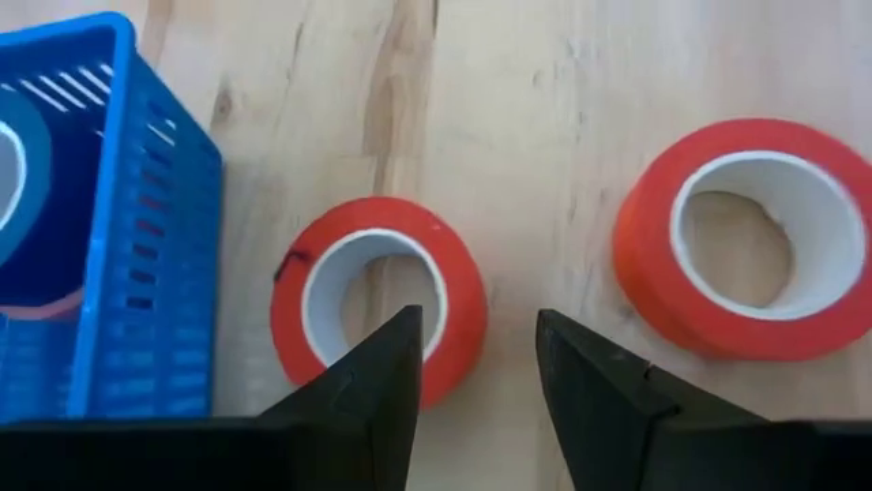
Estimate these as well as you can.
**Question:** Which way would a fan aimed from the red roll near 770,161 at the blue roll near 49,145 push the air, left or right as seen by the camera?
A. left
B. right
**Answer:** A.

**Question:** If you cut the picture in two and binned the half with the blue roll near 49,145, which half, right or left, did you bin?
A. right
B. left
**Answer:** B.

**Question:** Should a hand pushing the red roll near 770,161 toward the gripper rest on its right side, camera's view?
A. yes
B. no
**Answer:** A.

